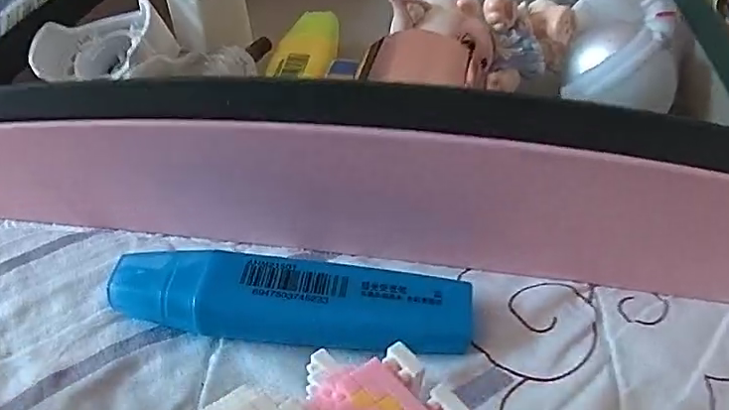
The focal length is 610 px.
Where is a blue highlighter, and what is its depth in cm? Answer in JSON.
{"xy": [290, 301], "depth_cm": 15.8}
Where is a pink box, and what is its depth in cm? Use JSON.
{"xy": [364, 205], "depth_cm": 17.0}
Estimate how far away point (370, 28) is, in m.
0.283
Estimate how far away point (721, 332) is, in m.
0.146
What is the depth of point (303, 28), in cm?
25.3
